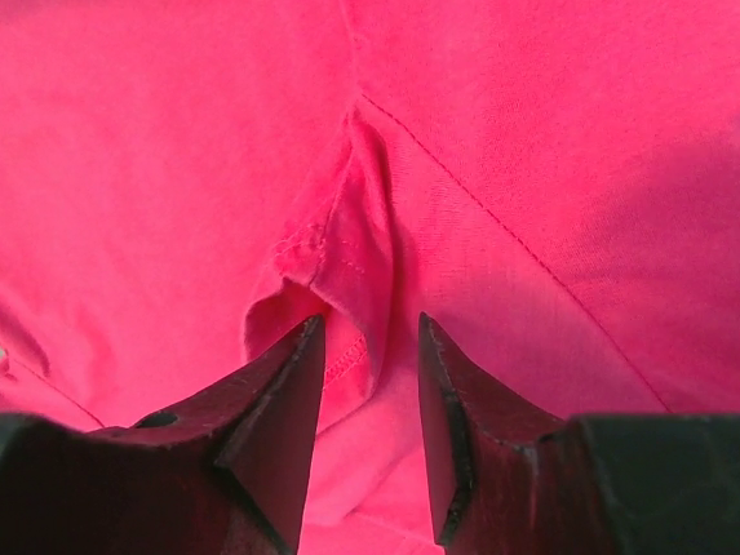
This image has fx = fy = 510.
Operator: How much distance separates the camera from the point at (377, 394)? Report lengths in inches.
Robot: 7.1
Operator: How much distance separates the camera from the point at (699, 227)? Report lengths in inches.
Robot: 5.1
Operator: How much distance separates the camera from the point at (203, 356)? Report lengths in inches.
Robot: 8.7
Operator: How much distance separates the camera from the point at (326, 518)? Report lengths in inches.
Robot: 8.4
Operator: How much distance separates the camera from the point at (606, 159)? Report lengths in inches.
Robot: 5.1
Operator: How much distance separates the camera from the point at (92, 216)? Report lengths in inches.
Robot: 8.7
